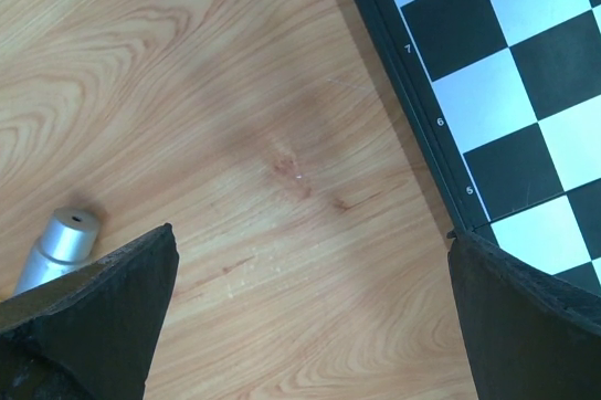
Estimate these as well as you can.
### Sideways adjustment for the chessboard at pixel (572, 27) in inches?
Right by 4.3 inches

### how far forward must the claw go to be level with the chessboard at pixel (572, 27)
I need it in inches.
3.8 inches

